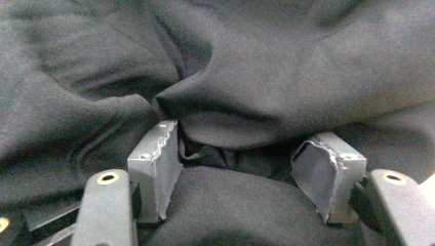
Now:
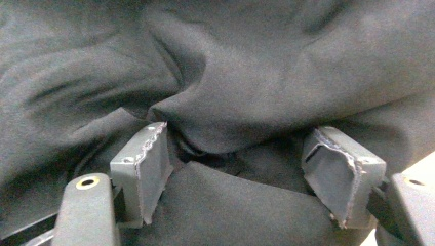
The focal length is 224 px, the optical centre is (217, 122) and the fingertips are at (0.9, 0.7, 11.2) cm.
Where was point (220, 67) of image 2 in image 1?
[228, 57]
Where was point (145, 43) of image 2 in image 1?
[146, 25]
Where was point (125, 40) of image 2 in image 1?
[126, 19]
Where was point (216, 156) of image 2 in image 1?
[219, 155]
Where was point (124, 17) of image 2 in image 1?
out of view
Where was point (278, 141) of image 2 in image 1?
[285, 146]
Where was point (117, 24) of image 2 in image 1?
[117, 0]
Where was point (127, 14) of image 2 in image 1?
out of view
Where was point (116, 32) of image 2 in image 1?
[116, 9]
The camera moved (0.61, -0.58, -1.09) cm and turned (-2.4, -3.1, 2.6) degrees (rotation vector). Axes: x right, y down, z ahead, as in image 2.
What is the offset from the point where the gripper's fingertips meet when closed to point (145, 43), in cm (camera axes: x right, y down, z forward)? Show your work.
Match in image 1: (146, 25)
Lens distortion: small
Without the rotation = (146, 25) rotated by (2.4, 3.1, -2.6) degrees = (153, 18)
Disparity in y = 18 − 43 = -25 px
Pixels from centre = 18 − 122 = -104 px
Depth = (focal length × move down − pixels from centre × move ahead) ÷ disparity = (224 × (-0.58) − (-104) × (-1.09)) ÷ (-25) = (-129.92 − 113.36) ÷ (-25) = -243.28 ÷ (-25) = 9.7 cm
Right of the camera = (x − centre x) × depth ÷ focal length = (145 − 217) × 9.7 ÷ 224 = -3.1 cm
Down from the camera = (y − centre y) × depth ÷ focal length = (43 − 122) × 9.7 ÷ 224 = -3.4 cm
From the fingertips = (right, down, depth) − fingertips = (-3.1, -3.4, 9.7) − (0.9, 0.7, 11.2) = (-4.0, -4.1, -1.5) cm
Would the fingertips close on that exact spot? no
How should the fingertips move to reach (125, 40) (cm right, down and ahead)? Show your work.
Match in image 1: (126, 19)
Lens distortion: small
Without the rotation = (126, 19) rotated by (2.4, 3.1, -2.6) degrees = (133, 14)
Disparity in y = 14 − 40 = -26 px
Pixels from centre = 14 − 122 = -108 px
Depth = (focal length × move down − pixels from centre × move ahead) ÷ disparity = (224 × (-0.58) − (-108) × (-1.09)) ÷ (-26) = (-129.92 − 117.72) ÷ (-26) = -247.64 ÷ (-26) = 9.5 cm
Right of the camera = (x − centre x) × depth ÷ focal length = (125 − 217) × 9.5 ÷ 224 = -3.9 cm
Down from the camera = (y − centre y) × depth ÷ focal length = (40 − 122) × 9.5 ÷ 224 = -3.5 cm
From the fingertips = (right, down, depth) − fingertips = (-3.9, -3.5, 9.5) − (0.9, 0.7, 11.2) = (-4.8, -4.2, -1.7) cm
Would the fingertips close on that exact spot? no
